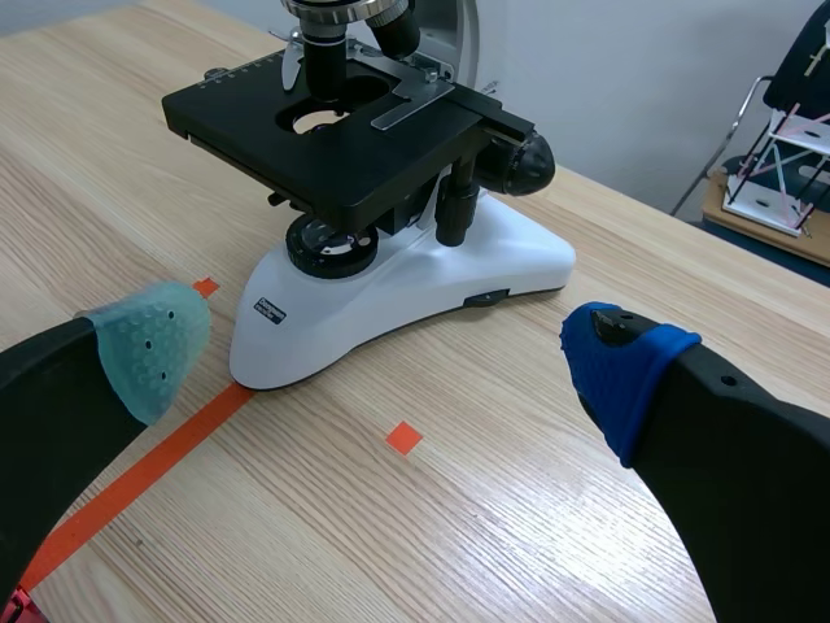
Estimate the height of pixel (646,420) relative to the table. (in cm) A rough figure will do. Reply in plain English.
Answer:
Its height is 25 centimeters.
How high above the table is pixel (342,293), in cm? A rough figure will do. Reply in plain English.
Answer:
Its height is 7 centimeters.
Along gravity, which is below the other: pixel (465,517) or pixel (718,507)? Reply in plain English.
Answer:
Pixel (465,517) is lower.
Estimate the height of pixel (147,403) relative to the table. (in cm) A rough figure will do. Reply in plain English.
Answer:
Its height is 23 centimeters.
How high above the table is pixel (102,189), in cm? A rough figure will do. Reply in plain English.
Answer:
Its height is 0 centimeters.
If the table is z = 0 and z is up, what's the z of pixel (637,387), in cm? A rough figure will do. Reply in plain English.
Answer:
It's 25 centimeters up.
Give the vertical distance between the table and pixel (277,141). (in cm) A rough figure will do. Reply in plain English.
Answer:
Its height is 18 centimeters.
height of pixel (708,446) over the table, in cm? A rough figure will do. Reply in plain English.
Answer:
Its height is 26 centimeters.
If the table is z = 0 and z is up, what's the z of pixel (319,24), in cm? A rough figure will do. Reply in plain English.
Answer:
It's 23 centimeters up.
